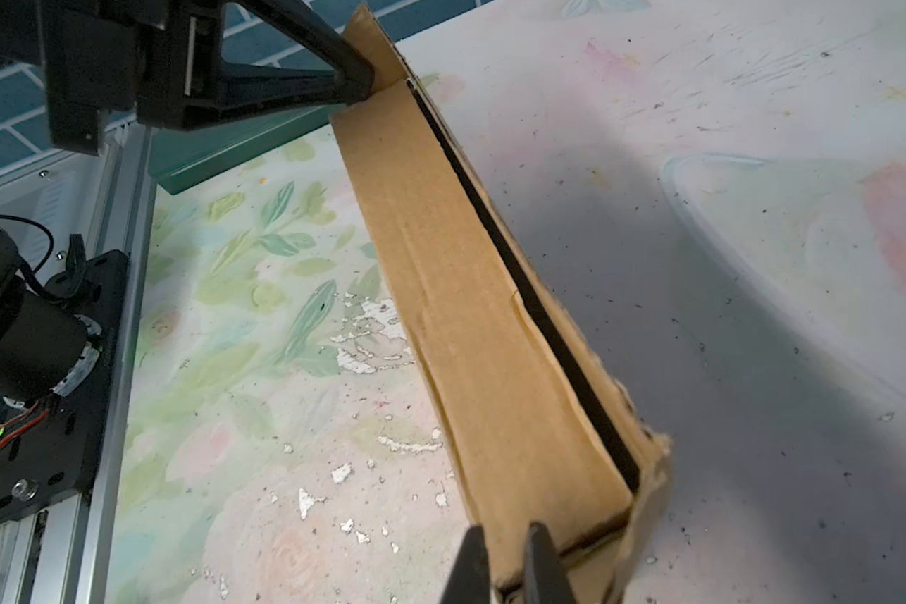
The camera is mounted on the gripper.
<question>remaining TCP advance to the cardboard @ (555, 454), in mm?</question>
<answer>It's 22 millimetres.</answer>
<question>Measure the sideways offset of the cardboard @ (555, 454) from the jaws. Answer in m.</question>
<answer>About 0.014 metres right, I think.</answer>
